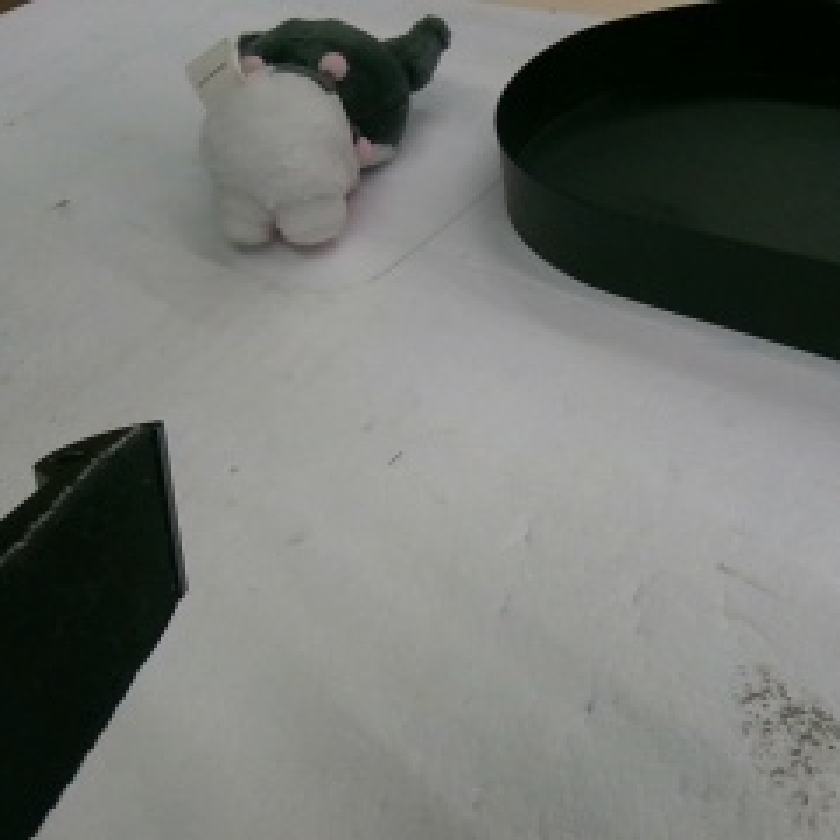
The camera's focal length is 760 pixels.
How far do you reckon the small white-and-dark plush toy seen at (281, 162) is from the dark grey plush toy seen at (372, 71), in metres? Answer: Around 0.062 metres.
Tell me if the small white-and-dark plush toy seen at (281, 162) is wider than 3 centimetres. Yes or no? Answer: Yes.
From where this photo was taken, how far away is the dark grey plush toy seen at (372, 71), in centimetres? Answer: Around 27.6 centimetres.
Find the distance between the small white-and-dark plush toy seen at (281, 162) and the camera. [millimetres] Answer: Around 241 millimetres.
